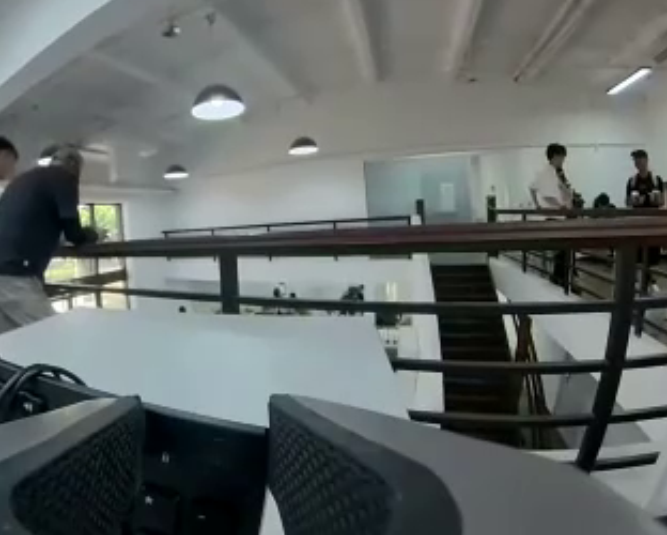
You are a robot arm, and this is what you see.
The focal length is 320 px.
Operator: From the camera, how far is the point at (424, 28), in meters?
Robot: The camera is 3.399 m from the point at (424, 28).
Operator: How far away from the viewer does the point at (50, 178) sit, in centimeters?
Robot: It's about 101.9 cm away.
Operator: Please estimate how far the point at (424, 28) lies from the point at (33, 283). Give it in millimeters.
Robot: About 4438 mm apart.
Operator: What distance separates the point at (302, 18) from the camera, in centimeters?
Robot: Around 298.4 cm.
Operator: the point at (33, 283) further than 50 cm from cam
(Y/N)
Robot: Y
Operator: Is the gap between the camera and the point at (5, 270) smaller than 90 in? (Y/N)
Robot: Y
